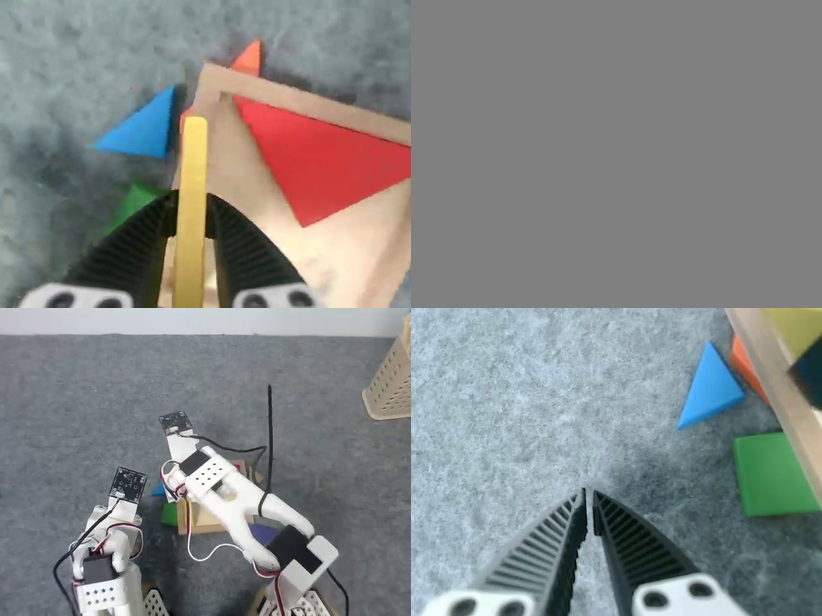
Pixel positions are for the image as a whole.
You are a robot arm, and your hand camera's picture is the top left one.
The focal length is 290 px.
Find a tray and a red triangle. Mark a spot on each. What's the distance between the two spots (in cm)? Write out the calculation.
Tray: pixel (301, 102), depth ≈ 13.5 cm
Red triangle: pixel (320, 160), depth ≈ 13.9 cm
Difference across the image ≈ 2.9 cm
Depth difference = 13.9 - 13.5 = 0.4 cm
Distance = √(difference across the image² + depth difference²) = √(2.9² + 0.4²) = 2.9 cm
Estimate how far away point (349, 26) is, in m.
0.141
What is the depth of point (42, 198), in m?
0.187
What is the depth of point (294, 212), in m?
0.146
